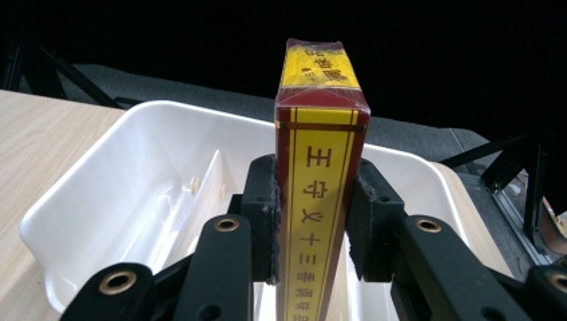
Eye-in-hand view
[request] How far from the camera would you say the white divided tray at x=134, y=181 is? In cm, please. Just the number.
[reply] 22.4
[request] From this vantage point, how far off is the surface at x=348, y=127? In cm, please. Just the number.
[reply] 7.5
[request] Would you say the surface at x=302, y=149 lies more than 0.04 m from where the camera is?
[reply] Yes.
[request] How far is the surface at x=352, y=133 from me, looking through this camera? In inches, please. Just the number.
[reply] 3.0
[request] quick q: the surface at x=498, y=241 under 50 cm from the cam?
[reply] No.
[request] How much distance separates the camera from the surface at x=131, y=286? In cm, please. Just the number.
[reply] 5.5
